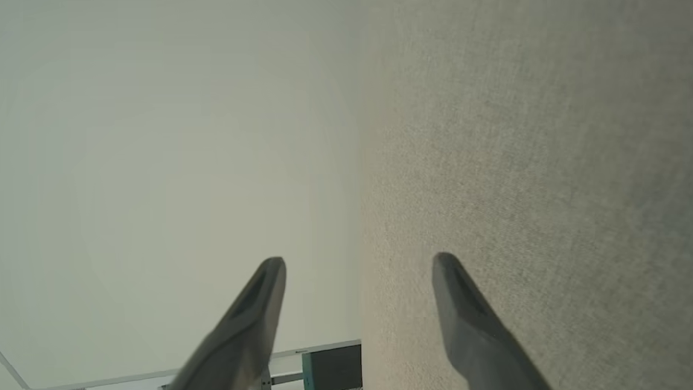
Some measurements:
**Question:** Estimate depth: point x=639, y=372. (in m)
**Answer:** It's roughly 0.104 m from the lens.

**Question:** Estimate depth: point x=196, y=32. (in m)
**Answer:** It's roughly 0.672 m from the lens.

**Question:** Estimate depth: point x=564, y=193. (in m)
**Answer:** It's roughly 0.131 m from the lens.

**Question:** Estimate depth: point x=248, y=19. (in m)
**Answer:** It's roughly 0.675 m from the lens.

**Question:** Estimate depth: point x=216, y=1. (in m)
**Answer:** It's roughly 0.658 m from the lens.

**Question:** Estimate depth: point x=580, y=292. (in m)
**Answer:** It's roughly 0.124 m from the lens.

